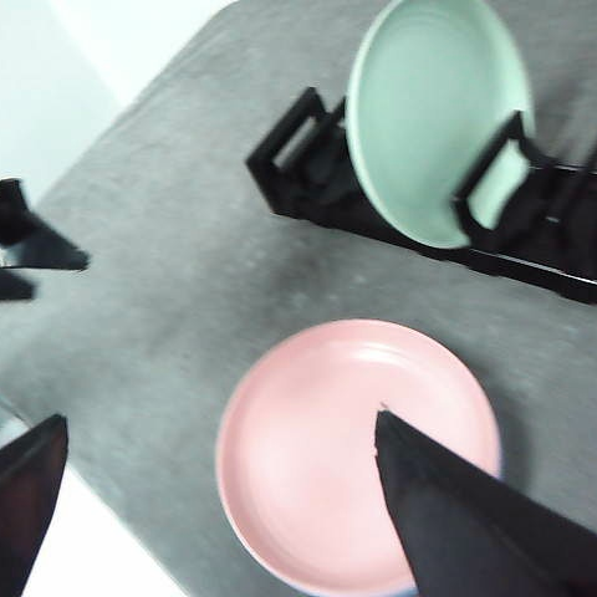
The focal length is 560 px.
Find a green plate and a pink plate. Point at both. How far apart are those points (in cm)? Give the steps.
Green plate: at (438, 75), depth ~ 45.4 cm
Pink plate: at (300, 488), depth ~ 42.2 cm
Offset in the image plane ~ 34.2 cm
Depth offset = 45.4 - 42.2 = 3.2 cm
Distance = sqrt(offset in the image plane**2 + depth offset**2) = sqrt(34.2**2 + 3.2**2) = 34.3 cm
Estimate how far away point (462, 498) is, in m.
0.085
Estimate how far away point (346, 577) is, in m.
0.365
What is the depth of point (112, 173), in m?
0.867
